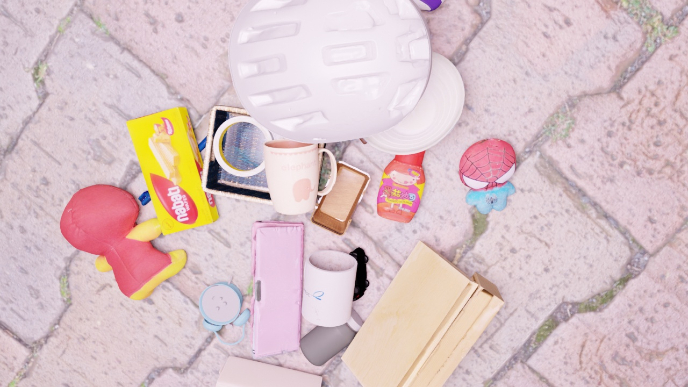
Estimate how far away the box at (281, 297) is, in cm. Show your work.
Edge pixels: (275, 221), (274, 355)
Actual span ≈ 23.0 cm
Apparent span = √((275 − 274)² + (355 − 221)²) = 134 px
Focal length ≈ 490 px
Distance = focal length × actual span ÷ apparent span = 490 × 23.0 ÷ 134 = 84.1 cm
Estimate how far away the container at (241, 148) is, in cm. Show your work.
Edge pixels: (238, 107), (238, 199)
Actual span ≈ 15.2 cm
Apparent span = 199 − 107 = 92 px
Distance = focal length × actual span ÷ apparent span = 490 × 15.2 ÷ 92 = 81.0 cm
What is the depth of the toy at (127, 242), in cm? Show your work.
Edge pixels: (75, 193), (165, 280)
Actual span ≈ 21.5 cm
Apparent span = √((165 − 75)² + (280 − 193)²) = 125 px
Distance = focal length × actual span ÷ apparent span = 490 × 21.5 ÷ 125 = 84.3 cm
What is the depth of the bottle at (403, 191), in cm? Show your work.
Edge pixels: (421, 151), (404, 222)
Actual span ≈ 12.2 cm
Apparent span = √((421 − 404)² + (222 − 151)²) = 73 px
Distance = focal length × actual span ÷ apparent span = 490 × 12.2 ÷ 73 = 81.9 cm
